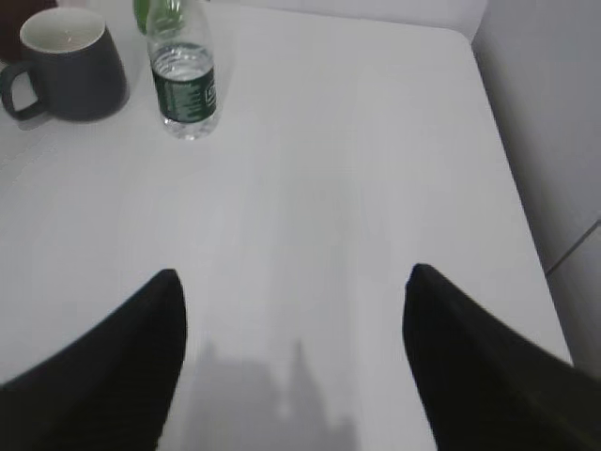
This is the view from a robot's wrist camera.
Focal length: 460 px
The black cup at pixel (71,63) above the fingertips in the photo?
Yes.

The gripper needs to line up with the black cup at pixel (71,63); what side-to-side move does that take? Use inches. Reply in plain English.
In the left-right direction, the black cup at pixel (71,63) is displaced from the claw by 7.7 inches left.

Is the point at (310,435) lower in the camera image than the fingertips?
Yes.

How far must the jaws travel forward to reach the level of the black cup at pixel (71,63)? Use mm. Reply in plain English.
Along where the gripper points, the separation between its tips and the black cup at pixel (71,63) is 340 millimetres.

